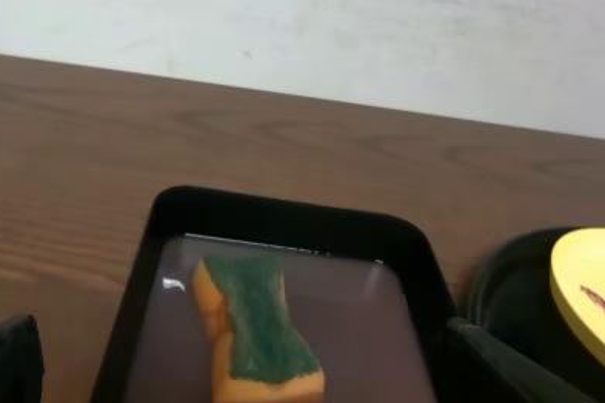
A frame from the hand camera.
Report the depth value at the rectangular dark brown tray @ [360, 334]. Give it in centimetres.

30.9 cm

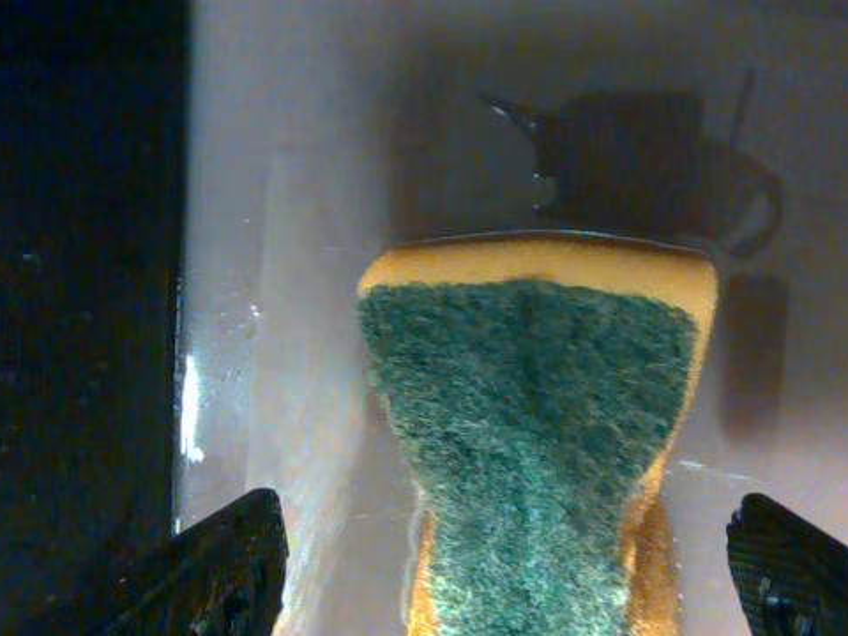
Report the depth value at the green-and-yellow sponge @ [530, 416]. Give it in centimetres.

8.4 cm

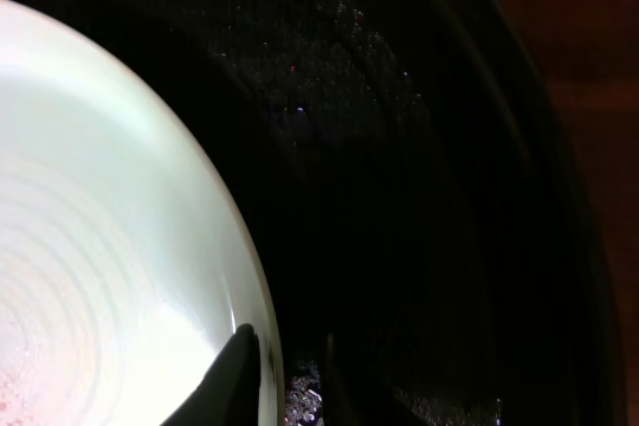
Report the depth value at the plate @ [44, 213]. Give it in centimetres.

11.1 cm

